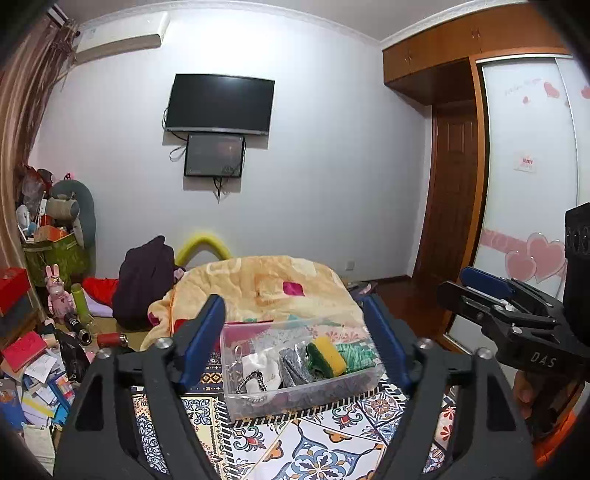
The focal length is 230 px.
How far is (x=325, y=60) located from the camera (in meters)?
1.49

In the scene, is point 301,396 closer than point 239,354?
Yes

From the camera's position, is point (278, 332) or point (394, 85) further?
point (394, 85)

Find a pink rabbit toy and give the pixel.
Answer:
(57, 291)

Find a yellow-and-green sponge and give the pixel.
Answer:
(328, 356)

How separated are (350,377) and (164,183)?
5.219 feet

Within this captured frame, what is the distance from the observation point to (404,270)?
7.950 ft

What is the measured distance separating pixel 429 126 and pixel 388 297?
6.329 ft

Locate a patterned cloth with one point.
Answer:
[324, 443]

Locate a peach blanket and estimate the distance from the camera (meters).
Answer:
(265, 284), 0.878 meters

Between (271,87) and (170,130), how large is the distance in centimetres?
76.9

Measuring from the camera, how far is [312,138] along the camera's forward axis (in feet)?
5.42

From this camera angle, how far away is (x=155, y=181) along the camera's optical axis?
133.9 centimetres

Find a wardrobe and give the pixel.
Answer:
(523, 184)

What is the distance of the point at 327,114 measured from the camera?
1639mm

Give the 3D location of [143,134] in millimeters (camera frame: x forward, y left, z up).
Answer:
(1213, 1069, 732)

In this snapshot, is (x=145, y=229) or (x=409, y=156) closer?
(x=145, y=229)

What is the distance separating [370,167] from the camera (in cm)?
189.9

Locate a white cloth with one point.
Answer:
(261, 369)

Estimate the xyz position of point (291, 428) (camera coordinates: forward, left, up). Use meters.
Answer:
(0.246, 0.005, -0.278)

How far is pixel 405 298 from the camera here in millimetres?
2061

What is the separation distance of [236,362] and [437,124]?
268.3 centimetres

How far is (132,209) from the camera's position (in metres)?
1.31
